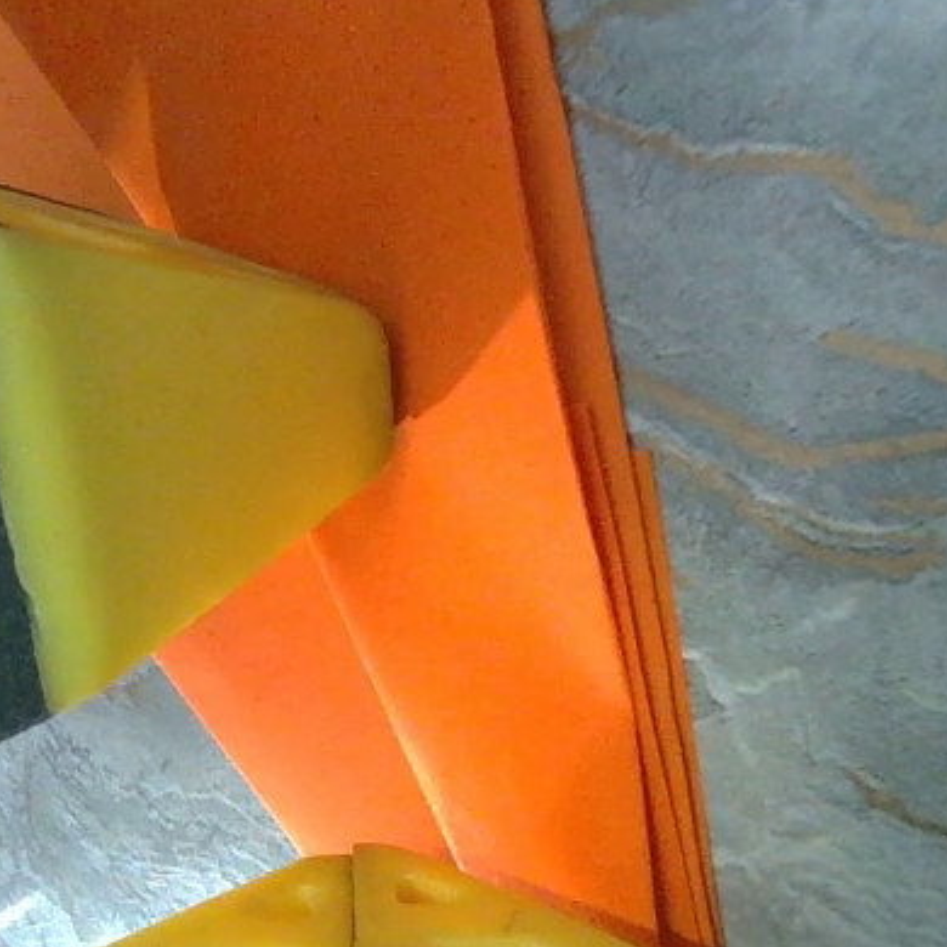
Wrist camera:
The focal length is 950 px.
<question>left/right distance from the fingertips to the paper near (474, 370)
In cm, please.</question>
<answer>right by 1.0</answer>
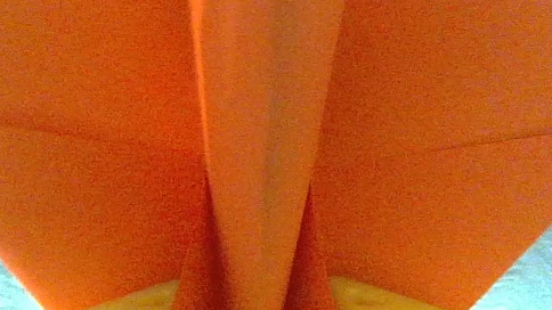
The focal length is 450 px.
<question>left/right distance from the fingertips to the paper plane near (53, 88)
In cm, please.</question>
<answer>left by 3.9</answer>
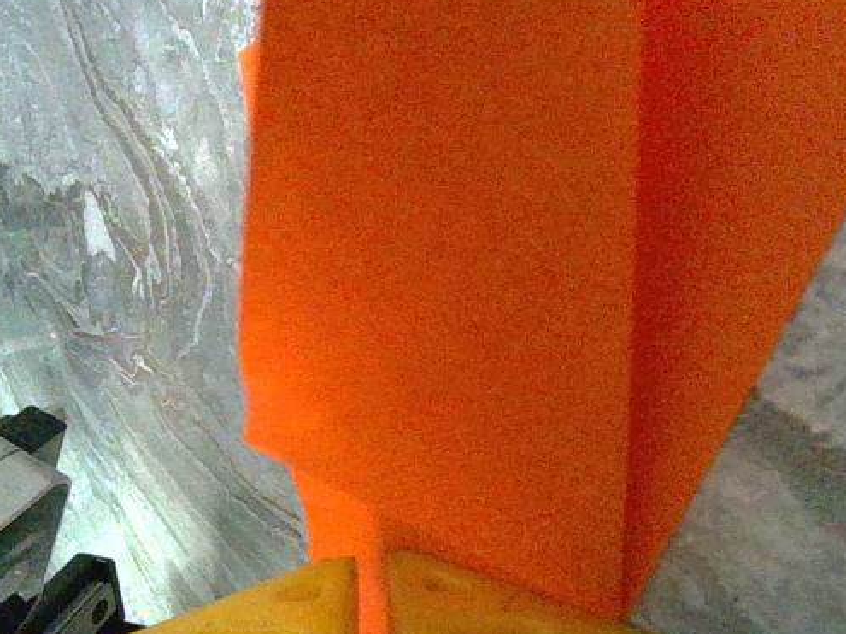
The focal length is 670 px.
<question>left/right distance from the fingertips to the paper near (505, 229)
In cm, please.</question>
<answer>right by 1.3</answer>
